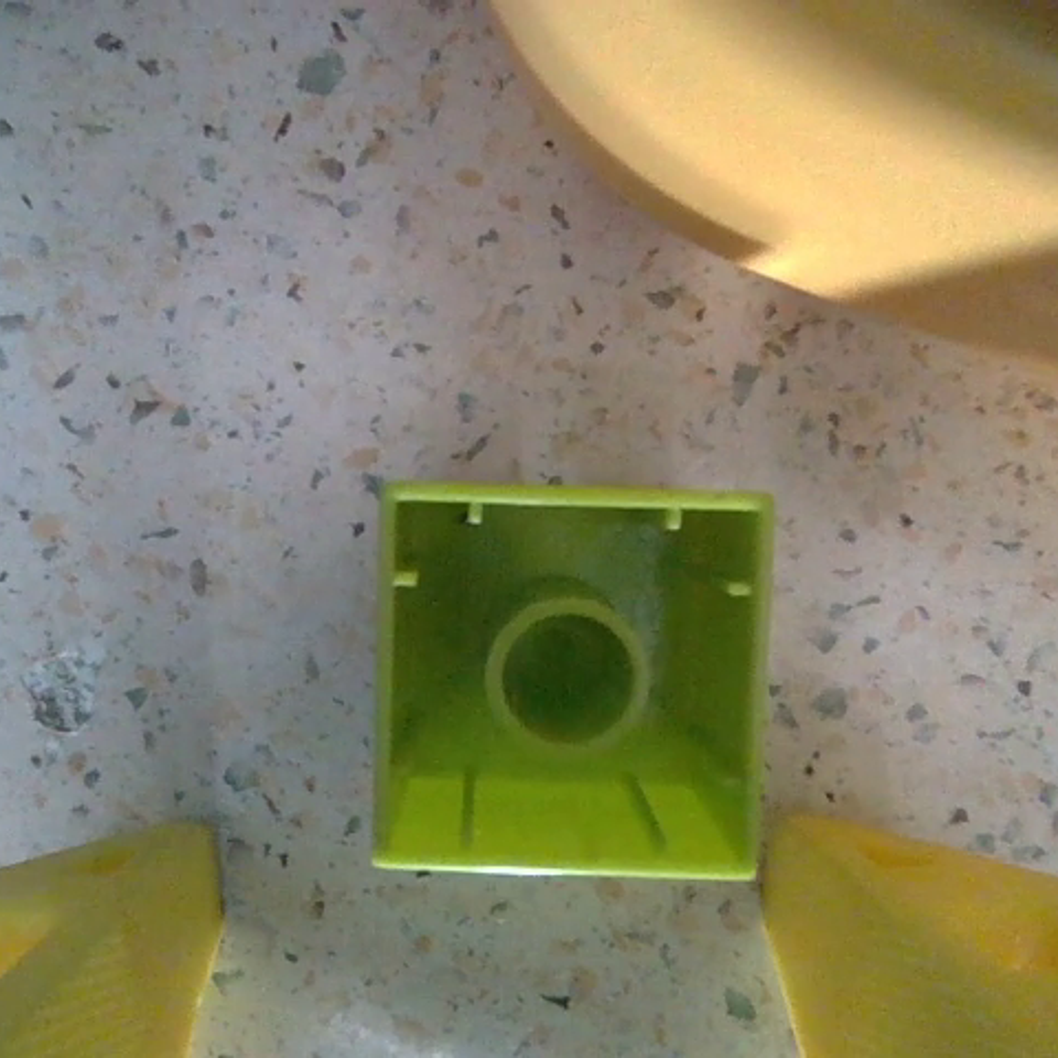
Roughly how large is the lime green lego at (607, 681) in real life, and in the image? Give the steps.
True size ≈ 3.1 cm
Edges: (379, 674), (762, 686)
Size in pixels = √((762 − 379)² + (686 − 674)²) = 383 px
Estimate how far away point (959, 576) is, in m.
0.091
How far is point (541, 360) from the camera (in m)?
0.090
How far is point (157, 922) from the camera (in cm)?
7.7
